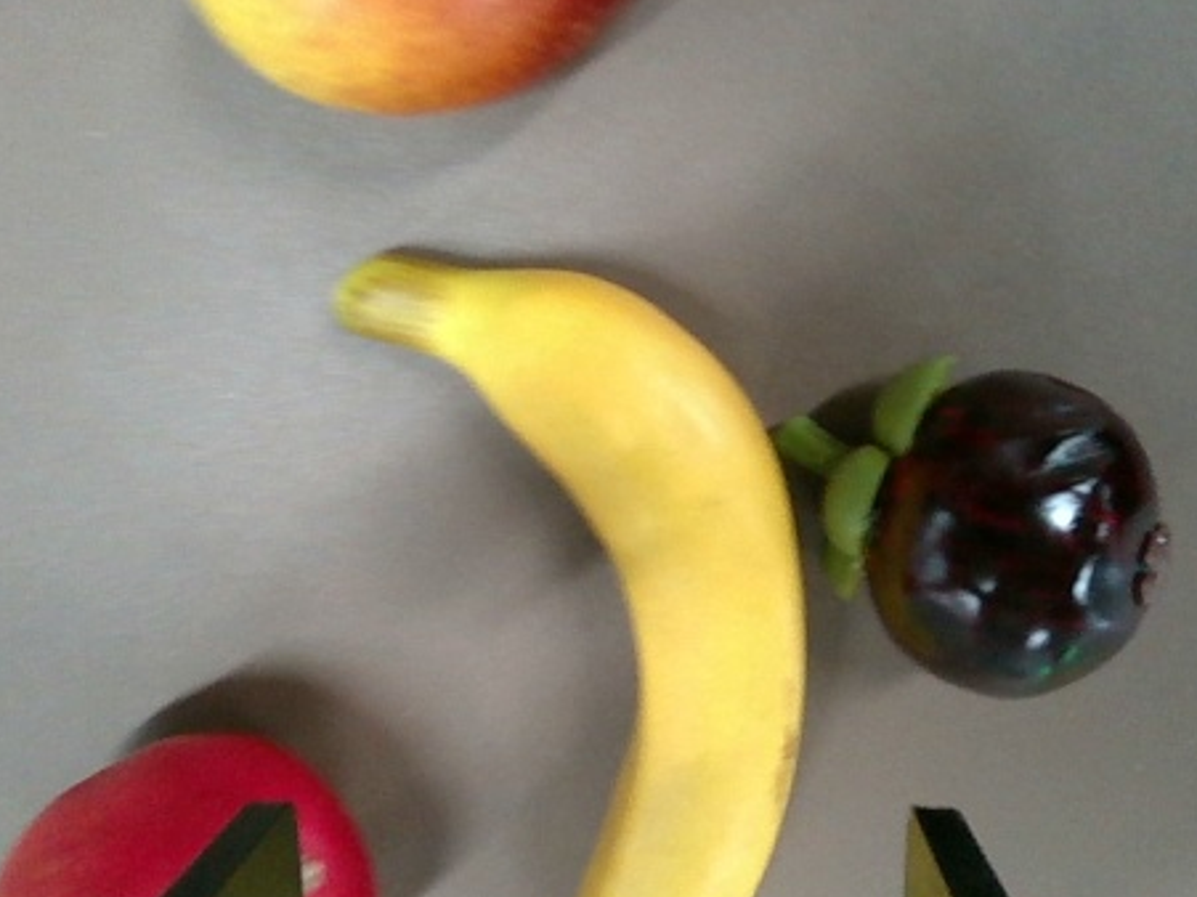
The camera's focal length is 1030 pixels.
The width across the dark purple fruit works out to 5 cm.
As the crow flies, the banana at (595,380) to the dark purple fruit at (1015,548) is 8 cm.
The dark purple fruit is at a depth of 18 cm.
